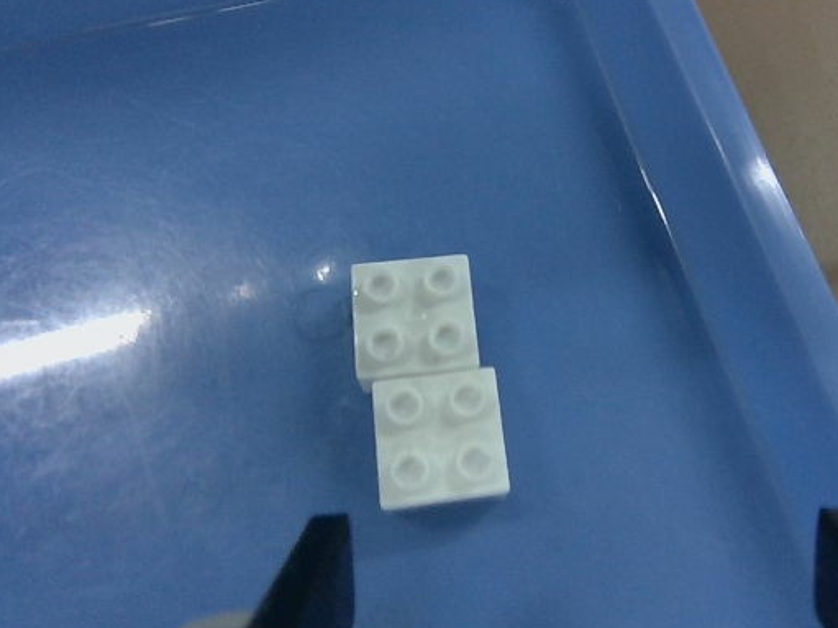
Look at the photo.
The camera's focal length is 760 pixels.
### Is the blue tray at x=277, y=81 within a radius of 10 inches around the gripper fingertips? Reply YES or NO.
YES

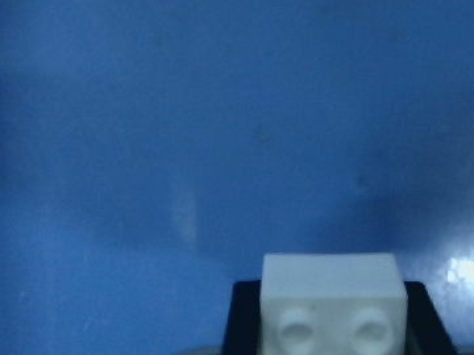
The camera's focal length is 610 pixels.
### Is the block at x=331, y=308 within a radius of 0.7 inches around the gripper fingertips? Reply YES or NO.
NO

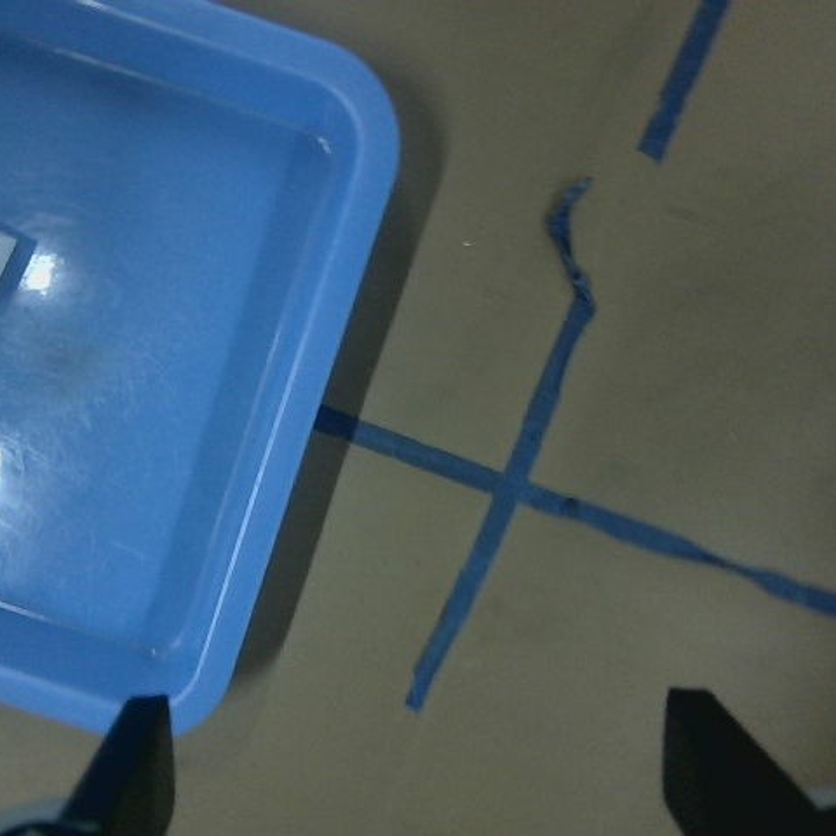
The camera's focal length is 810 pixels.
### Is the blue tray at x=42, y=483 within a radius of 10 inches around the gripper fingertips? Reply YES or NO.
YES

